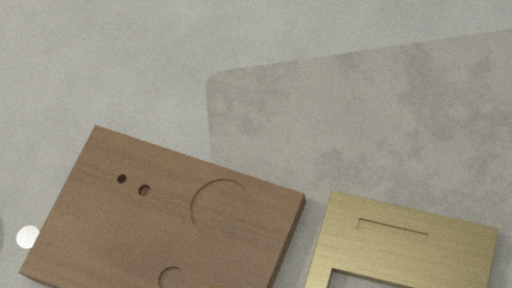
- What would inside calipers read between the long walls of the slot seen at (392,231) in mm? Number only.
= 10
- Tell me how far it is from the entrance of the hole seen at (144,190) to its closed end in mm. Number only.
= 8
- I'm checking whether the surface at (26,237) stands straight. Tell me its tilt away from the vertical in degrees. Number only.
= 90
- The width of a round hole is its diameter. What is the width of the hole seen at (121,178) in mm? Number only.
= 8
